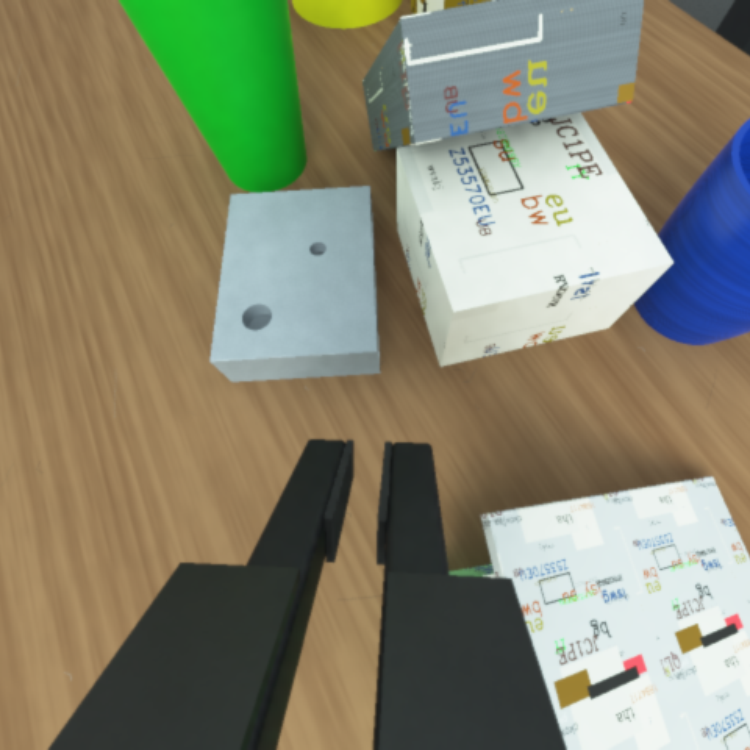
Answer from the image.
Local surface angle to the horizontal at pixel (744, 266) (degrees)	89 deg
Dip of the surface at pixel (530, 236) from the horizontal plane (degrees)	0 deg
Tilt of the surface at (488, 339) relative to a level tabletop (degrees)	90 deg
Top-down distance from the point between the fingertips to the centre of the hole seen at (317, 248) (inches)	4 inches
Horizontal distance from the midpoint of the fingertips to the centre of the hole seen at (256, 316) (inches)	3 inches
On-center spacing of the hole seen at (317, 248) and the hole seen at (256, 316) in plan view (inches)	2 inches
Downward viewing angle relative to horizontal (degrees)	68 deg
